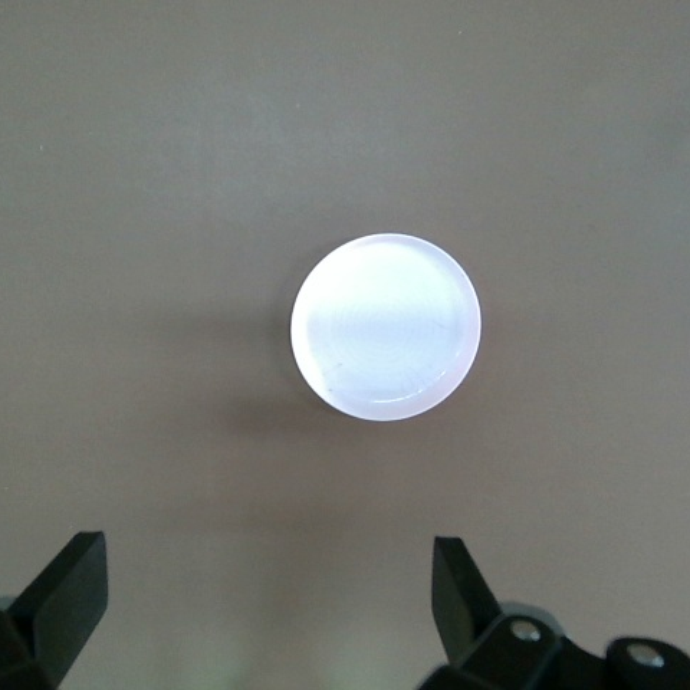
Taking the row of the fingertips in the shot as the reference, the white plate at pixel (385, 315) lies above it.
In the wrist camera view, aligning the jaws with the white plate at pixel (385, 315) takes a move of 4 inches right and 2 inches up.
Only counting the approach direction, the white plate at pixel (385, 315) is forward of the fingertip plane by 16 inches.
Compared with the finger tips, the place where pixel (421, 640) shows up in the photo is lower.
